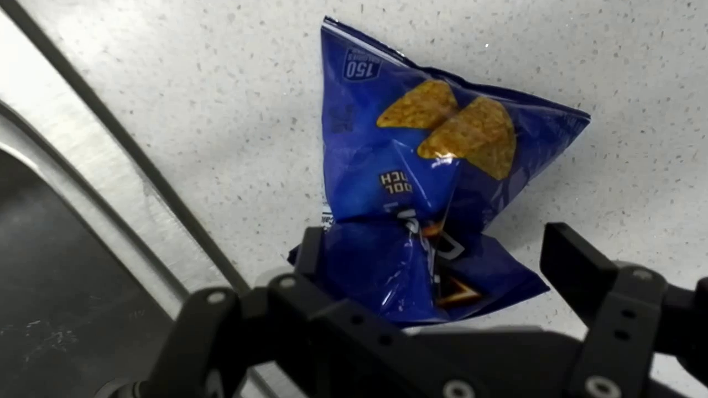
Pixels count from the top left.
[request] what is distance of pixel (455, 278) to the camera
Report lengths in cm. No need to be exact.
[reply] Relative to the camera, pixel (455, 278) sits at a depth of 18 cm.
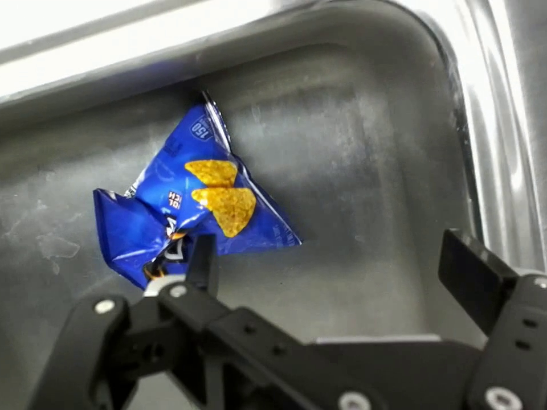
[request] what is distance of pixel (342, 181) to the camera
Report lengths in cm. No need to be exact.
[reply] Relative to the camera, pixel (342, 181) sits at a depth of 34 cm.
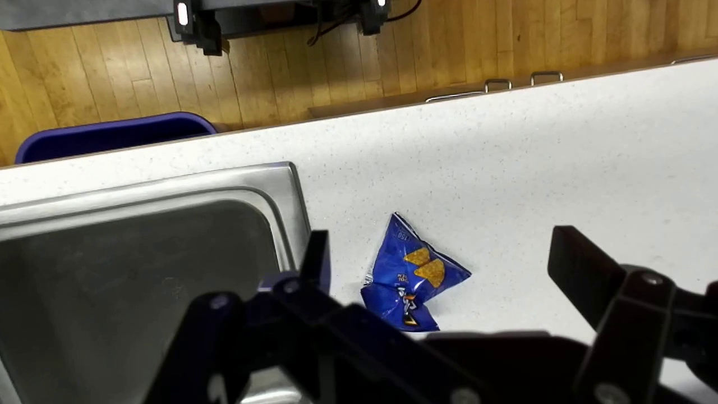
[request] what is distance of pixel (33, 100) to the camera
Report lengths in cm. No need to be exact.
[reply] Relative to the camera, pixel (33, 100) sits at a depth of 122 cm.
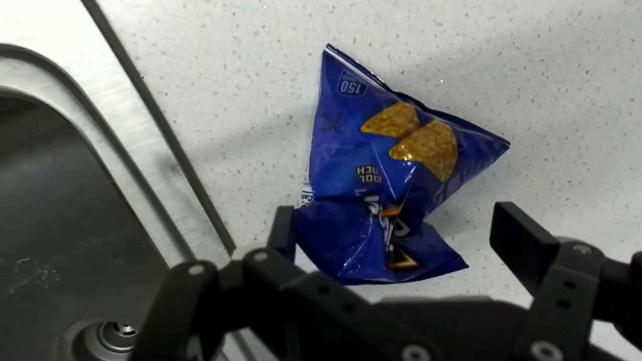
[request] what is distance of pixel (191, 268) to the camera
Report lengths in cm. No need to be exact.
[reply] Relative to the camera, pixel (191, 268) sits at a depth of 11 cm.
